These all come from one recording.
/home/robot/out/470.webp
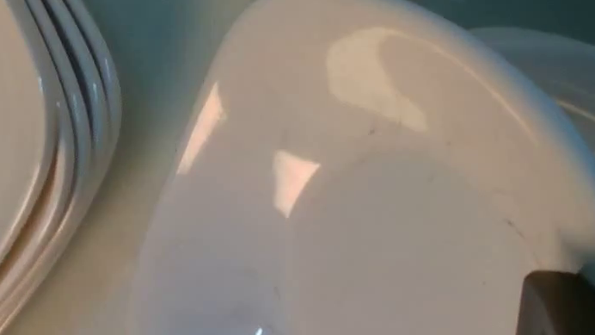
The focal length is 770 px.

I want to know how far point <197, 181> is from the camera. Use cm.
about 17.9 centimetres
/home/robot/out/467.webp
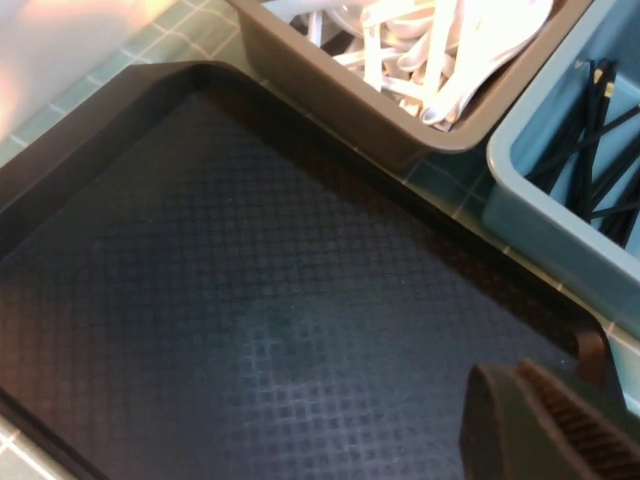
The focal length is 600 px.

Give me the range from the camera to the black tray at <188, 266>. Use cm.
about 41.9 centimetres
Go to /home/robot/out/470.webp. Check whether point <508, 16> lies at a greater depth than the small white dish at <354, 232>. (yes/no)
yes
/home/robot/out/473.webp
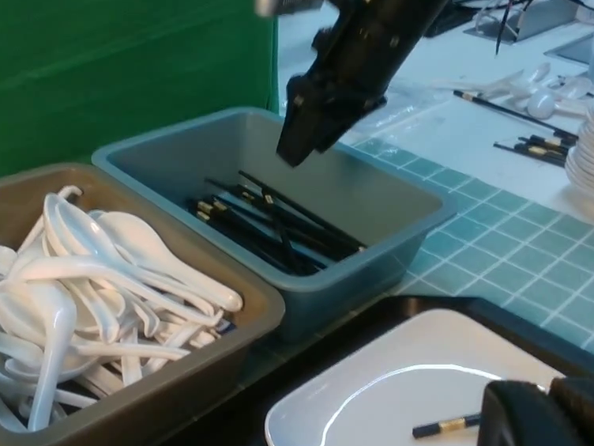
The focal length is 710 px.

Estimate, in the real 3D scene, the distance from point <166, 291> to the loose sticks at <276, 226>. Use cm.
about 22.2 centimetres
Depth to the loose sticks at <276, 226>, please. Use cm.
about 75.5 centimetres
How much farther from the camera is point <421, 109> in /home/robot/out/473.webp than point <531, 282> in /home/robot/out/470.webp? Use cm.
100.5 centimetres
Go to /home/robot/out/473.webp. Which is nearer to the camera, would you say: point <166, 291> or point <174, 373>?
point <174, 373>
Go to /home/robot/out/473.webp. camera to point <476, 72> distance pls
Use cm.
about 128.4 centimetres
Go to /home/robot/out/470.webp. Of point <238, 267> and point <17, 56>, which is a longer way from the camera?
point <17, 56>
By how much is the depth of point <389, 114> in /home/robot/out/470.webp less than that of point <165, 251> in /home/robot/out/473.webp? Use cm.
43.2 centimetres
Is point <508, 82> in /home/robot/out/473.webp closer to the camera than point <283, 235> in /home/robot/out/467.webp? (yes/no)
no
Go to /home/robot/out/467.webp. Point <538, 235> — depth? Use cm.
about 43.3 centimetres
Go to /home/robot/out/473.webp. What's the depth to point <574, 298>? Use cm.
about 70.6 centimetres
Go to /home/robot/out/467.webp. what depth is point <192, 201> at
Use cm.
about 44.3 centimetres
